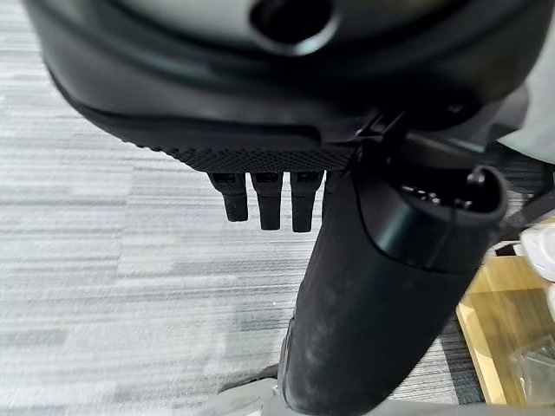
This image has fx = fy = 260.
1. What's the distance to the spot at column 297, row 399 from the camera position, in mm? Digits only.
89
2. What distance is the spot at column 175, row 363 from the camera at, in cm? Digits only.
48.9
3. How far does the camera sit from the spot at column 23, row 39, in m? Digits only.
0.778
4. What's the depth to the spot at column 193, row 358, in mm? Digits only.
497
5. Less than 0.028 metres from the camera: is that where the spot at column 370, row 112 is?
Nope.
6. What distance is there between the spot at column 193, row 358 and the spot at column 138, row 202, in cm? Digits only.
36.5
